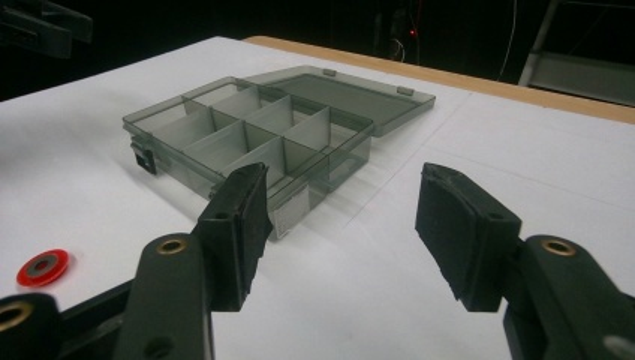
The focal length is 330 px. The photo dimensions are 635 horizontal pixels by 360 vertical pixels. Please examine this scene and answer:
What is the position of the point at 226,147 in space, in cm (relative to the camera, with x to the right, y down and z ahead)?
(-7.8, -2.8, 28.4)

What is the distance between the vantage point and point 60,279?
21.0 centimetres

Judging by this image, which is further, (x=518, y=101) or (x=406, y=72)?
(x=406, y=72)

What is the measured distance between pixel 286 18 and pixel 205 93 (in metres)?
1.04

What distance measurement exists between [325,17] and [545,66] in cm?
97.7

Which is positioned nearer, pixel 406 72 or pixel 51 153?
pixel 51 153

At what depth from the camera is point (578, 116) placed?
1.139ft

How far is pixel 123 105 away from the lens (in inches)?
16.48

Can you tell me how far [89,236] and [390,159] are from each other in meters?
0.25

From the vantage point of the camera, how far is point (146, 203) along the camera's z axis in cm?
26.7

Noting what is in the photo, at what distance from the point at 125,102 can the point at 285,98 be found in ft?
0.81

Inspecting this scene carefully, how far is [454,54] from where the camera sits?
1.61 metres

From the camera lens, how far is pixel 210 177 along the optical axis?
0.759ft

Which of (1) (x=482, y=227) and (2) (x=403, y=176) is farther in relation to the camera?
(2) (x=403, y=176)

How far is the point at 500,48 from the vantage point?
61.23 inches

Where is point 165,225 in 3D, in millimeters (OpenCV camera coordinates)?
(-114, 35, 246)

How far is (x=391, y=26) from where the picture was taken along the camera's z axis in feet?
6.29
